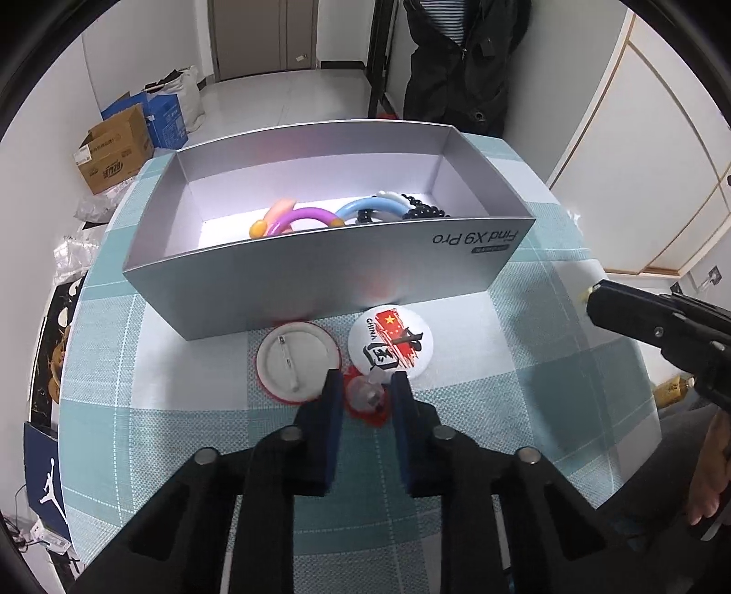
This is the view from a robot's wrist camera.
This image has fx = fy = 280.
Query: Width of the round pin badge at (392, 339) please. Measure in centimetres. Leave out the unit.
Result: 4.2
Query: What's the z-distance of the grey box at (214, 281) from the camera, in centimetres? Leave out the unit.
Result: 9.8
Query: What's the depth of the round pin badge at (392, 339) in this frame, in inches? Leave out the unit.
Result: 5.3
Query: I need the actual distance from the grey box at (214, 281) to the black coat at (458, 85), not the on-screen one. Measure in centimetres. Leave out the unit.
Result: 49.2
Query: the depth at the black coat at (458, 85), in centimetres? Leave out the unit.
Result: 34.2
